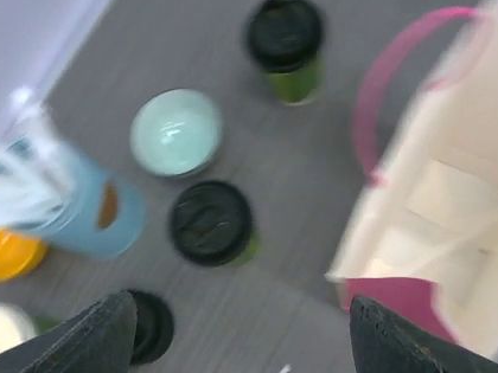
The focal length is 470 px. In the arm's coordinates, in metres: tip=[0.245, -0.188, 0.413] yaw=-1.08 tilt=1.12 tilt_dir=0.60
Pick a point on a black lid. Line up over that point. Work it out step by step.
Black lid: at (286, 27)
Spot straight below the gripper: (319, 337)
Gap right in the picture ≈ -0.015 m
Gap up in the picture ≈ 0.314 m
Picture right, in the arm's axes = (cos(yaw), sin(yaw)) = (cos(-1.08), sin(-1.08)) = (0.471, -0.882)
Picture up, in the arm's axes = (-sin(yaw), cos(yaw)) = (0.882, 0.471)
Move = gap right × picture right + gap up × picture up = -0.015 × (0.471, -0.882) + 0.314 × (0.882, 0.471) = (0.270, 0.161) m
Target = tip + move = (0.245, -0.188) + (0.270, 0.161) = (0.515, -0.027) m
Length of the move = √(0.270² + 0.161²) = 0.314 m
Lined up before moving (within 0.02 m)? 0.314 ≥ 0.02, so no
